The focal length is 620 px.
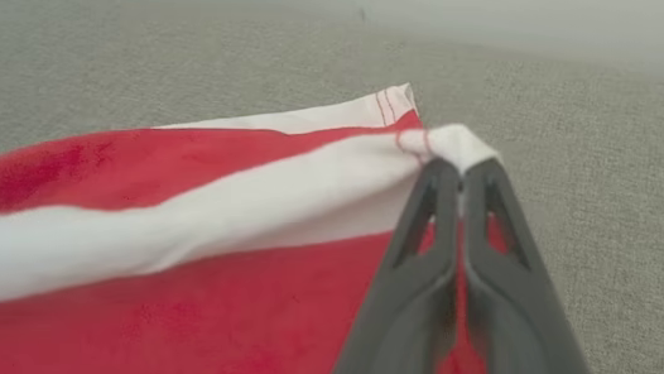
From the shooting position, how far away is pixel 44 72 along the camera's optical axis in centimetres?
38.5

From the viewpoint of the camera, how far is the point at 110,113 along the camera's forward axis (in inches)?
13.72

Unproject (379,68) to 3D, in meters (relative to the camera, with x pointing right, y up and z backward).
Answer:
(0.027, 0.068, -0.355)

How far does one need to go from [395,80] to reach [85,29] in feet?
0.66

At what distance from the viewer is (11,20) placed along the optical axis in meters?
0.43

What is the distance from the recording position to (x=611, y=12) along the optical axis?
411 millimetres

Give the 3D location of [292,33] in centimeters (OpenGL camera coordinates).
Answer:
(-2.3, 9.4, -39.2)

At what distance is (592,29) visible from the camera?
42.8cm

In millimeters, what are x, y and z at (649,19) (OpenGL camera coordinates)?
(224, 120, -401)

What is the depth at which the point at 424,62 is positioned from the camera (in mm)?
356

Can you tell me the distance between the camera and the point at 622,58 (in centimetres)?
43.2

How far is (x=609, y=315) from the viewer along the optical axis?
0.22 m

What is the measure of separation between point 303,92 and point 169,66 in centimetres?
8.3

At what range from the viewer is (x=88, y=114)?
351mm
